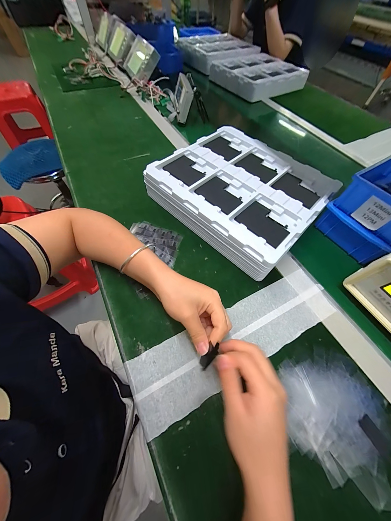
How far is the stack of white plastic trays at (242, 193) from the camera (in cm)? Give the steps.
Endpoints: (146, 165), (274, 267)
Actual span ≈ 35.9 cm
Span in the image = √((274 − 146)² + (267 − 165)²) = 164 px
Focal length ≈ 180 px
Distance = focal length × actual span / span in the image = 180 × 35.9 / 164 = 39.4 cm
